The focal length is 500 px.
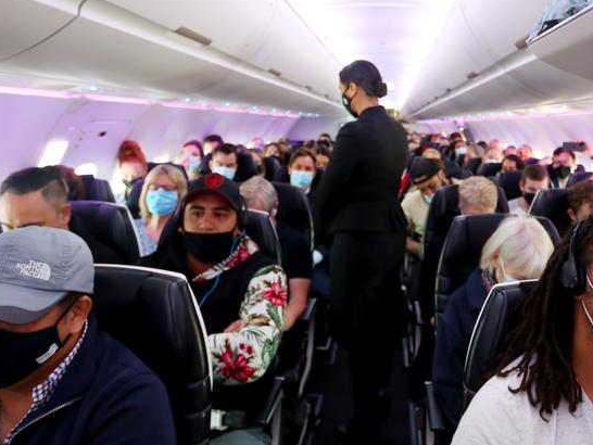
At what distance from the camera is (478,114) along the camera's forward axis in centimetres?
1183

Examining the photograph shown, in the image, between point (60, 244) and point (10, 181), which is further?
point (10, 181)

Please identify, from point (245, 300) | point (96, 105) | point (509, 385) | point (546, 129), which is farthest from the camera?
point (546, 129)

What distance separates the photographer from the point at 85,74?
388 centimetres

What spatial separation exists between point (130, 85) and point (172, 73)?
1.35 ft

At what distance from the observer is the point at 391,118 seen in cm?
306

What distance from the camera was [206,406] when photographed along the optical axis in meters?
1.72

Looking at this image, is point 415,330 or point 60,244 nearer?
point 60,244

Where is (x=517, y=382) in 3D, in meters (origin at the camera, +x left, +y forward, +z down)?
(-0.60, 1.33, 0.43)

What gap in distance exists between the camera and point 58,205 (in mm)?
2742

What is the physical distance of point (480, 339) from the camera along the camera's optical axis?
169 centimetres

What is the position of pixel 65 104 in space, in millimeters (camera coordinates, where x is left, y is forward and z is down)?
(2690, 5867, -1373)

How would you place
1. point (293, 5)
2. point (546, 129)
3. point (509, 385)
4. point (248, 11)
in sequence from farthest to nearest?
point (546, 129)
point (293, 5)
point (248, 11)
point (509, 385)

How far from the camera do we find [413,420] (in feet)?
10.6

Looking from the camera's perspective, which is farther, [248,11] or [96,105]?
[96,105]

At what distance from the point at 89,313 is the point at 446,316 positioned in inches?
61.2

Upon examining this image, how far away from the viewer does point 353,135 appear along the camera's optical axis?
9.35ft

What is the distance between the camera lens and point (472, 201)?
3610mm

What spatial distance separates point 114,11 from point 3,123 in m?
2.99

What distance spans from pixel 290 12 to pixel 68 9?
3029mm

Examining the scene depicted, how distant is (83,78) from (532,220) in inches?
137

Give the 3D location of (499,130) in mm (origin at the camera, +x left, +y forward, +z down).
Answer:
(-6493, 15904, -2939)

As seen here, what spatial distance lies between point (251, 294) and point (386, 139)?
4.14 ft
